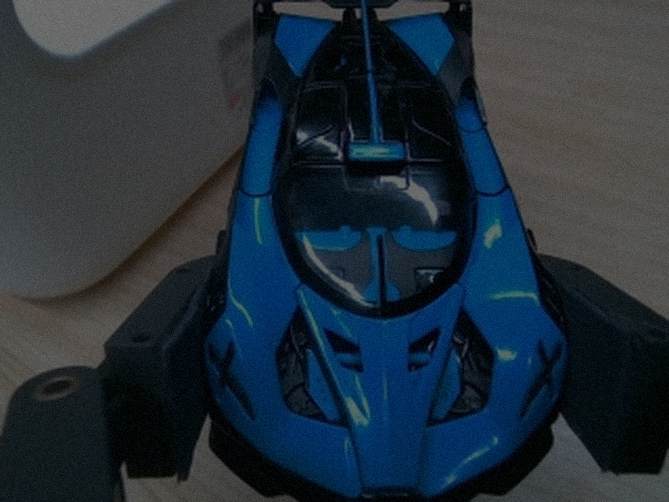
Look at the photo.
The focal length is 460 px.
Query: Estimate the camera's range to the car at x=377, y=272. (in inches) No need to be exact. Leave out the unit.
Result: 3
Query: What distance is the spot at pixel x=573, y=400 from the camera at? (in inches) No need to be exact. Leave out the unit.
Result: 3
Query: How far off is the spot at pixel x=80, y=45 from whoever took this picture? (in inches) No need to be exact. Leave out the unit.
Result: 5
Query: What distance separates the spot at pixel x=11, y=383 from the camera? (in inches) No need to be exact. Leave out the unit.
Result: 6
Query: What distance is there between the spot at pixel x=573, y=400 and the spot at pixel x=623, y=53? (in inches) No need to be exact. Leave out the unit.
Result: 12
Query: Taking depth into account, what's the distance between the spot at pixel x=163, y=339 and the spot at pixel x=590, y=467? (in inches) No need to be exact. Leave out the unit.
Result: 5
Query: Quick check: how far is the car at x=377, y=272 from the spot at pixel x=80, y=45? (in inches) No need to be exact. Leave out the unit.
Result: 4
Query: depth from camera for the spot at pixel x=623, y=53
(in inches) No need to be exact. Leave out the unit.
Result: 11
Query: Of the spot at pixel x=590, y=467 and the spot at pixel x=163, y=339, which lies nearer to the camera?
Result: spot at pixel x=163, y=339
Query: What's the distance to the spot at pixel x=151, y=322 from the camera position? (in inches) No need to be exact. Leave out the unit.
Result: 3
